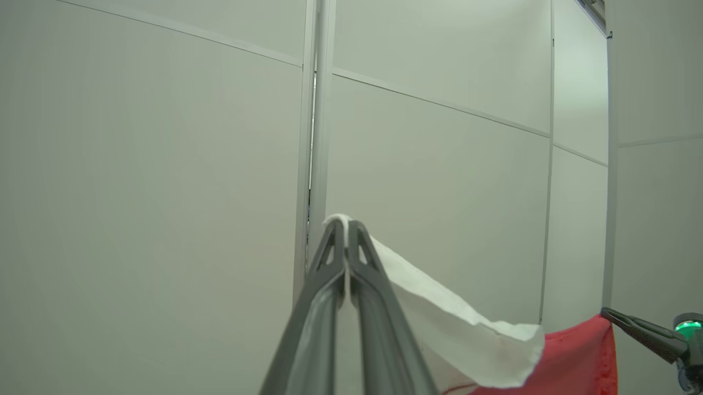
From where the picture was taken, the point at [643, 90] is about 84.6 cm away.
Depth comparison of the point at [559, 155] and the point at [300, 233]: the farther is the point at [559, 155].
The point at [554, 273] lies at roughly 102.6 cm from the camera.
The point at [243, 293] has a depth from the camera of 57.5 cm.
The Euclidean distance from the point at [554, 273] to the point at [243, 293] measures 112.2 cm.
